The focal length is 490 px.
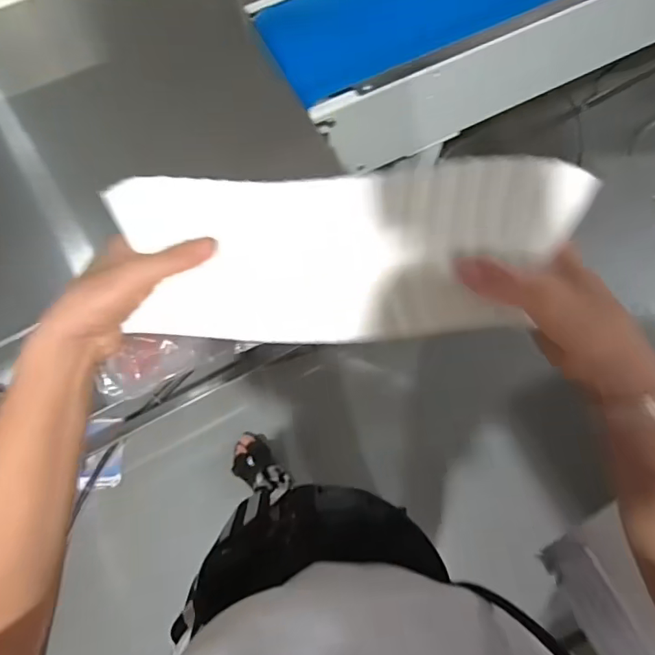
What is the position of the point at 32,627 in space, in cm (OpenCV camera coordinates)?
(-18.0, 18.3, 30.2)

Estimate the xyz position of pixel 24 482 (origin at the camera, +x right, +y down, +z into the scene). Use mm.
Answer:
(-192, 98, 313)

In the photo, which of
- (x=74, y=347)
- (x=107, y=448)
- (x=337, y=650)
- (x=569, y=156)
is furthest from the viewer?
(x=107, y=448)

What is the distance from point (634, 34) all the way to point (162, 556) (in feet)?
5.27

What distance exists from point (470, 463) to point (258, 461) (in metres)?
0.66

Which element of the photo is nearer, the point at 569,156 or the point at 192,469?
the point at 569,156

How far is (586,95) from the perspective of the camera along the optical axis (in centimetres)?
168.7

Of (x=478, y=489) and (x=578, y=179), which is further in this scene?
(x=478, y=489)

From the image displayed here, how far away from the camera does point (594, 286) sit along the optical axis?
0.33m

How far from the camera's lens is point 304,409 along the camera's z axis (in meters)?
1.45

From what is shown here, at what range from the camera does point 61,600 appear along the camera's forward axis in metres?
1.23

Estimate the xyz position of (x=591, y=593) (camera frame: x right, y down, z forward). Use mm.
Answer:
(243, 244, 455)

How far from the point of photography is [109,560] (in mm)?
1316

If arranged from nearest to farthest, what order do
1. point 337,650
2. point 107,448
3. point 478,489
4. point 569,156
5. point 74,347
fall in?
1. point 337,650
2. point 74,347
3. point 569,156
4. point 107,448
5. point 478,489

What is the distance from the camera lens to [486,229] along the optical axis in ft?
1.09

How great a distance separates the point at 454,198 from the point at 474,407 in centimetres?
125.9

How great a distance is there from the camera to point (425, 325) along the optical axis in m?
0.34

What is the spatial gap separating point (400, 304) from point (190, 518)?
1.28m

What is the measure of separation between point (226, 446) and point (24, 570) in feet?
3.78

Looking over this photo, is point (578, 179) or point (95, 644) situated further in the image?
point (95, 644)

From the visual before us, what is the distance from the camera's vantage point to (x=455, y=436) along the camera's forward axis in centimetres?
152.2

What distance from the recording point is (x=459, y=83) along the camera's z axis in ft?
3.14

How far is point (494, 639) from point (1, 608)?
0.936 feet
